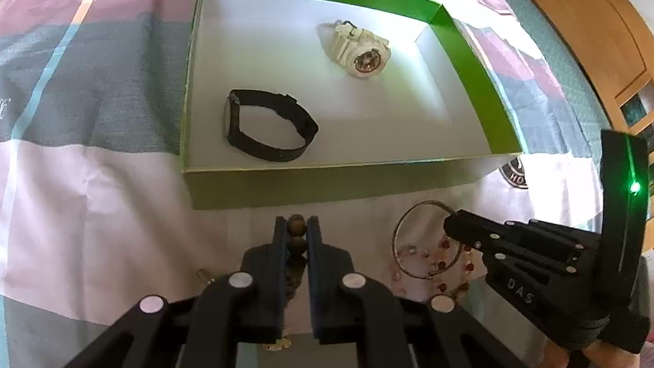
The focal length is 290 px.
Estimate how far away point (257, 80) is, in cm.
25.4
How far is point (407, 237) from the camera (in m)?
0.222
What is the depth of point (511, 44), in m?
0.487
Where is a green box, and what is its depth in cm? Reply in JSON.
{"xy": [473, 89], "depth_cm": 26.1}
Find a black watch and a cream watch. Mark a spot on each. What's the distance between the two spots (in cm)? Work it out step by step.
Black watch: pixel (271, 132), depth ≈ 23.4 cm
Cream watch: pixel (358, 49), depth ≈ 25.5 cm
Difference across the image ≈ 11.2 cm
Depth difference = 25.5 − 23.4 = 2.1 cm
Straight-line distance = √(difference across the image² + depth difference²) = √(11.2² + 2.1²) = 11.4 cm
